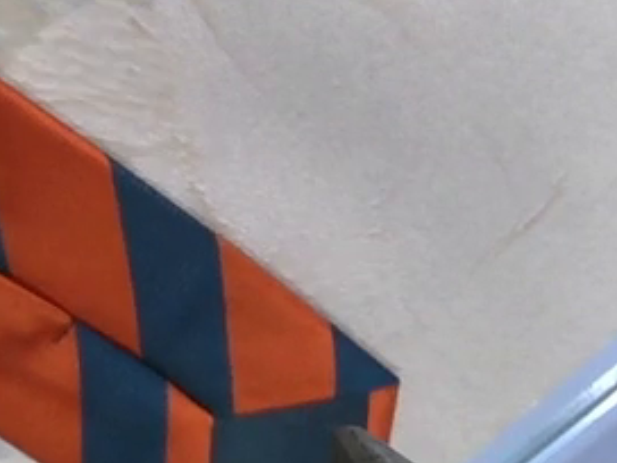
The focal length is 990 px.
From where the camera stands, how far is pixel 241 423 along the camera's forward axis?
0.738ft

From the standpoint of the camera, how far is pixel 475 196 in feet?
0.721

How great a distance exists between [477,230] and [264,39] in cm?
6.8

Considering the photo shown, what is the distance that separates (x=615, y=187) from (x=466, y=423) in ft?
0.221

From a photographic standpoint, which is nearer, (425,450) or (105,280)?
(105,280)

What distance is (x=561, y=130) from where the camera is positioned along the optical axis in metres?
0.218

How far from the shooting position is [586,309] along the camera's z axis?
0.800 ft

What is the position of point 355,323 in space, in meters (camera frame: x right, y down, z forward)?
(0.010, 0.021, 0.227)

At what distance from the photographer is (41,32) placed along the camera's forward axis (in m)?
0.176

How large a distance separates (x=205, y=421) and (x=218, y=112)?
0.071 m

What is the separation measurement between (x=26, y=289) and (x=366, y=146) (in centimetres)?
7.6

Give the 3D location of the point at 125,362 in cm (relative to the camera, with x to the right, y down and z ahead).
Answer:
(-3.9, 2.8, 20.8)

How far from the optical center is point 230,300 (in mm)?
210

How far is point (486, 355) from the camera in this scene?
242mm

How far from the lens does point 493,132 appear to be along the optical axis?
0.701 ft

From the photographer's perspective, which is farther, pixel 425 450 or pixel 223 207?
pixel 425 450

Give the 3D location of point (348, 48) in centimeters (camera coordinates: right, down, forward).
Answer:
(0.7, -3.6, 19.5)

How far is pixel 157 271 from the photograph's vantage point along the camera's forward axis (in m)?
0.202

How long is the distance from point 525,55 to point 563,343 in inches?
2.99

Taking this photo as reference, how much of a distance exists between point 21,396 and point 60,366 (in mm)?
11
